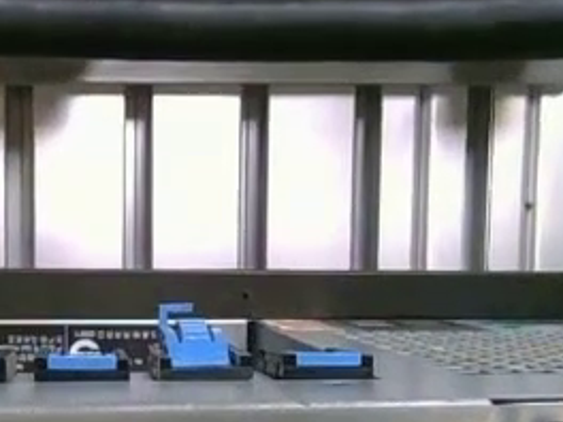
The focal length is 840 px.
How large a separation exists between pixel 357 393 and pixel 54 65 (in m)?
0.18

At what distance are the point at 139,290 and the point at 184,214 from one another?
0.112 ft

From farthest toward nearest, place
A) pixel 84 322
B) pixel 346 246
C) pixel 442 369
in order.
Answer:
pixel 346 246 > pixel 84 322 > pixel 442 369

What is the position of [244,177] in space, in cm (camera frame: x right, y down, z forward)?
(-1.3, -1.1, 29.2)

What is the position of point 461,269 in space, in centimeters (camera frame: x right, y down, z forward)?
(6.3, 2.2, 30.9)

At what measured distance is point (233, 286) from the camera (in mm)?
271

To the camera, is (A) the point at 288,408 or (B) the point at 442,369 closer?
(A) the point at 288,408

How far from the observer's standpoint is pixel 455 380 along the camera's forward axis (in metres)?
0.14

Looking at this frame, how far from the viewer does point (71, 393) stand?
0.12 meters

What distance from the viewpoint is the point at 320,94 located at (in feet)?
0.98

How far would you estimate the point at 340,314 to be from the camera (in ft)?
0.92

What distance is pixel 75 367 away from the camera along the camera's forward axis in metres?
0.13

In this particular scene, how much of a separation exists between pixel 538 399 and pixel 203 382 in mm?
50

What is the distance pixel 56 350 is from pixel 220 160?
8.5 centimetres

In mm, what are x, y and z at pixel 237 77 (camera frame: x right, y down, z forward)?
(-15, -44, 291)

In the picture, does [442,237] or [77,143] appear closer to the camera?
[77,143]

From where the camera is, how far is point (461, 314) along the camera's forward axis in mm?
288

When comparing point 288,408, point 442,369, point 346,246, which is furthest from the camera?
point 346,246

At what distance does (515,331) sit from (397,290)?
47mm

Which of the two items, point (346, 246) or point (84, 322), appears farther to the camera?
point (346, 246)

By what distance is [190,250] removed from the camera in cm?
28.5

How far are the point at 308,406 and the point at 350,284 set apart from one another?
0.540ft

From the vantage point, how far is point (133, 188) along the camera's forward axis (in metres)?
0.28
